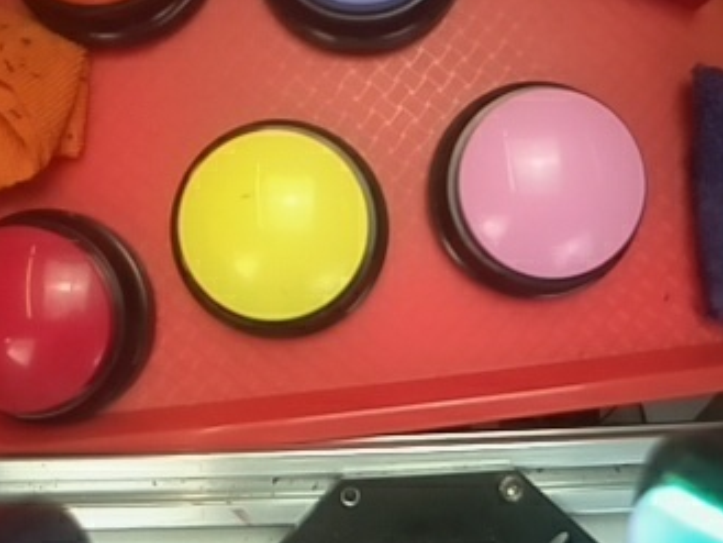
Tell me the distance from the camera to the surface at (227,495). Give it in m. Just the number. 0.29
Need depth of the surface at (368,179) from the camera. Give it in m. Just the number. 0.29
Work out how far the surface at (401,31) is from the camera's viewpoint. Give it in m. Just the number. 0.30
